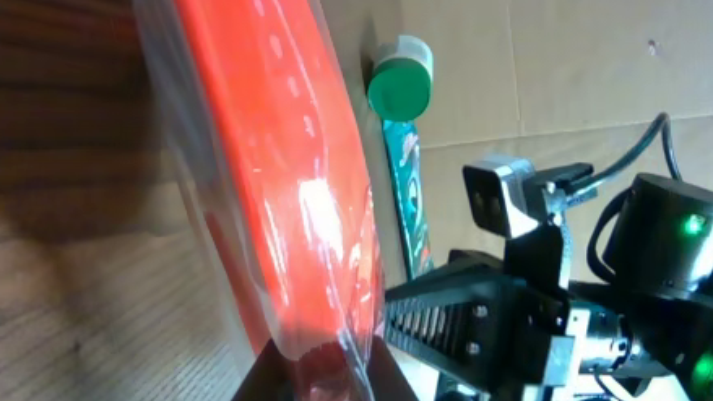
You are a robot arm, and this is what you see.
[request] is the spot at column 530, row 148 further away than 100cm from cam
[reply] No
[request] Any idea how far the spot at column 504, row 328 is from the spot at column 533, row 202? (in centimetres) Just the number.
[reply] 6.6
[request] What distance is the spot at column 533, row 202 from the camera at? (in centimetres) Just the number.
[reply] 27.8
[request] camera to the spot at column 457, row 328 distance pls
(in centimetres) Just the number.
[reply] 27.1
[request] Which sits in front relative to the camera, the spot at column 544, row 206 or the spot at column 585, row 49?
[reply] spot at column 544, row 206
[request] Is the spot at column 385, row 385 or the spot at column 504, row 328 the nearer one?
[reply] spot at column 385, row 385
